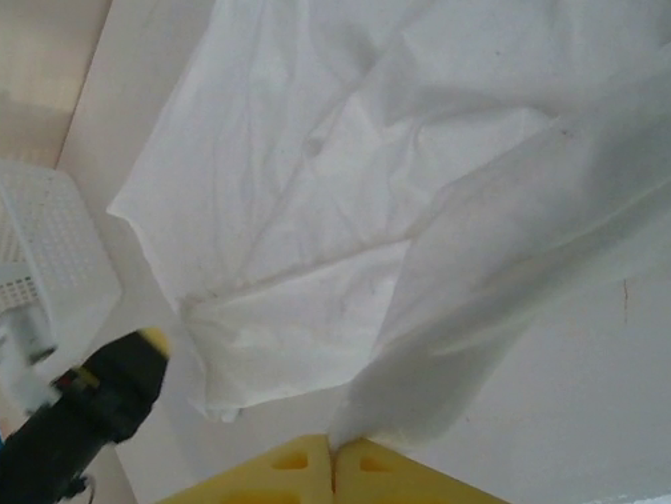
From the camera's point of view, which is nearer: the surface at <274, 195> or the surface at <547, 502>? surface at <547, 502>
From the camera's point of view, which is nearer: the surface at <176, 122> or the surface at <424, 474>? surface at <424, 474>
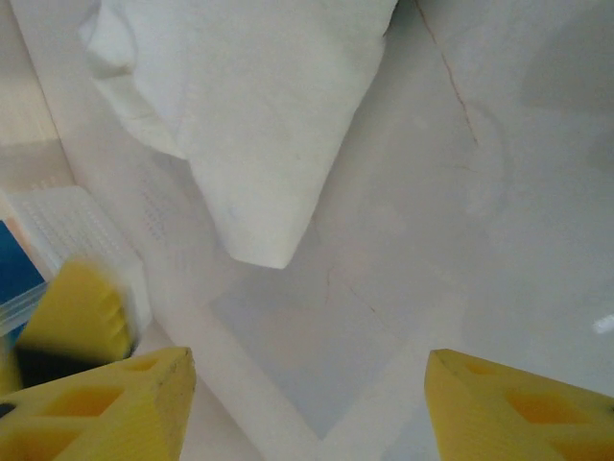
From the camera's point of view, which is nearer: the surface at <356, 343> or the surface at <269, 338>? surface at <356, 343>
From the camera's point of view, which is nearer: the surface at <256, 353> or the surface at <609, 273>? surface at <609, 273>
